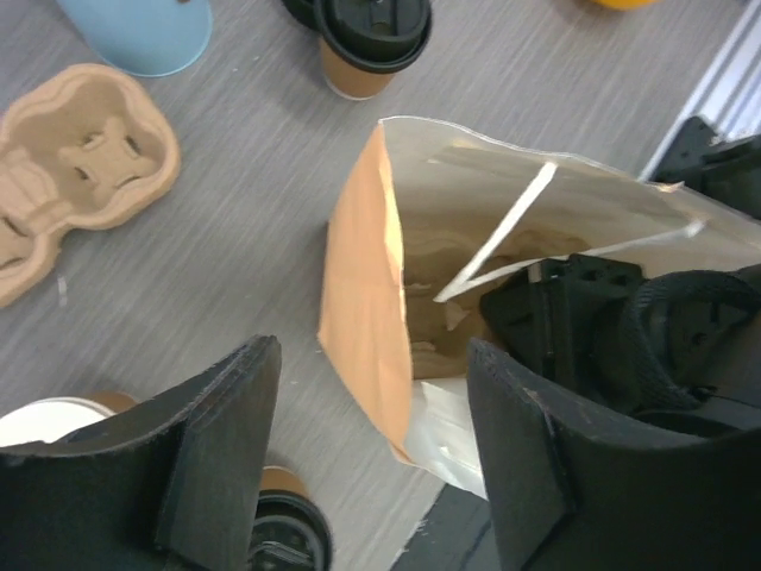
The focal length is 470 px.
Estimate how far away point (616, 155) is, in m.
0.491
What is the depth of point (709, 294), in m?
0.170
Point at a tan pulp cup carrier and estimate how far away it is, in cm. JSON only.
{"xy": [88, 148], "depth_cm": 36.7}
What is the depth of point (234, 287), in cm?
40.5
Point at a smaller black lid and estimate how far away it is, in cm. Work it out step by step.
Pixel: (378, 30)
Endpoints: (332, 30), (425, 30)
Size in the image = 425 - 332 = 93 px
Physical size ≈ 6.6 cm
Distance from the camera = focal length · physical size / size in the image = 470 · 6.6 / 93 = 33.4 cm
